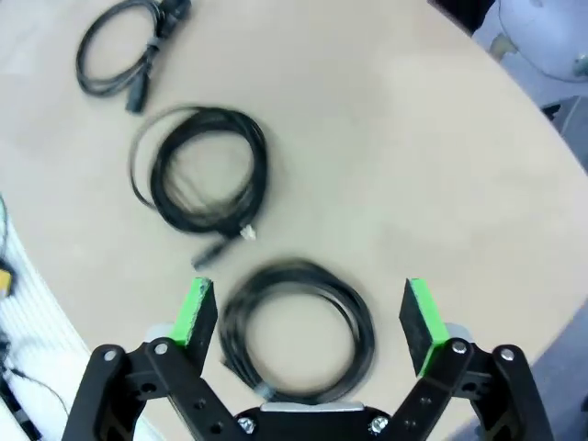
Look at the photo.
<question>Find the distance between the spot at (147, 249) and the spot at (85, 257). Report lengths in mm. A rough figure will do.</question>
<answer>100 mm</answer>
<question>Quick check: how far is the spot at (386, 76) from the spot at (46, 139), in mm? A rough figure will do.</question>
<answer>452 mm</answer>
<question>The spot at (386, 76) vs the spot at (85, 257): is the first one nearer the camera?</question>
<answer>yes</answer>
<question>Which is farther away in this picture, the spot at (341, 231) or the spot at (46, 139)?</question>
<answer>the spot at (46, 139)</answer>
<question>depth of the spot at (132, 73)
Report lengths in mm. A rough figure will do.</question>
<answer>333 mm</answer>
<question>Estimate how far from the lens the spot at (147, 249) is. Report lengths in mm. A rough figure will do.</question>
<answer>343 mm</answer>
